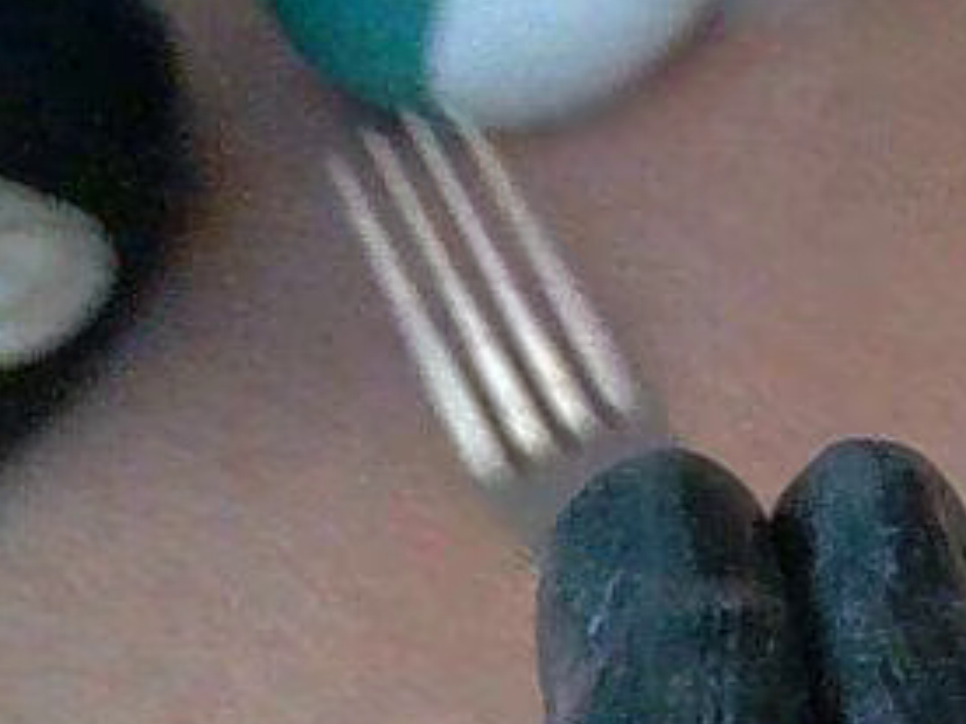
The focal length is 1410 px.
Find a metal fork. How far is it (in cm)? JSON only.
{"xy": [533, 389], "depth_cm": 18.3}
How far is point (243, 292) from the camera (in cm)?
20.4
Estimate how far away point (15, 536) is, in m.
0.185
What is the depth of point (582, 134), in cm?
21.2
